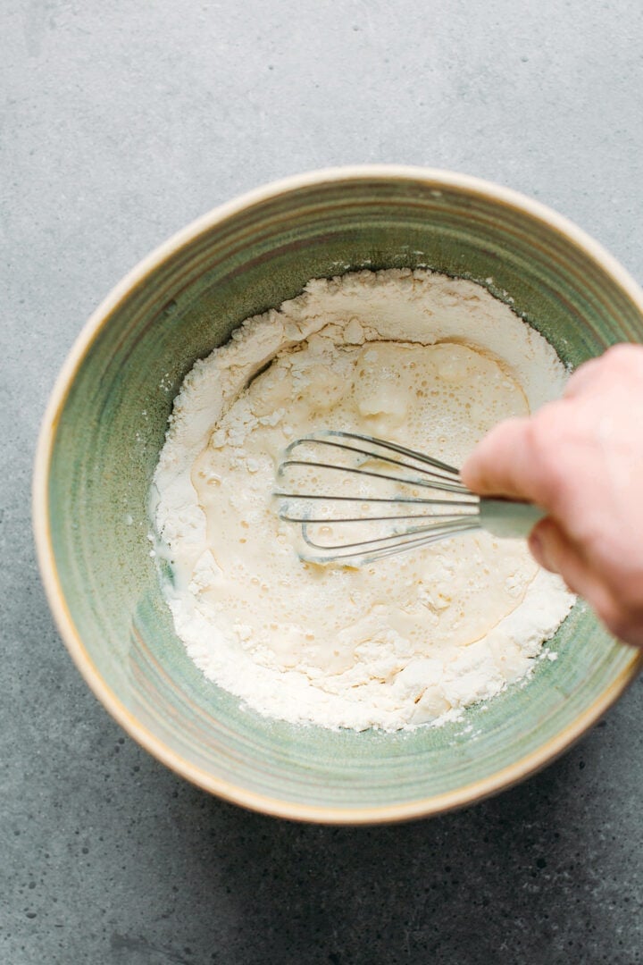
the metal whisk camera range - 50.2 centimeters
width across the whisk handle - 1.2 centimeters
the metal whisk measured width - 4.6 centimeters
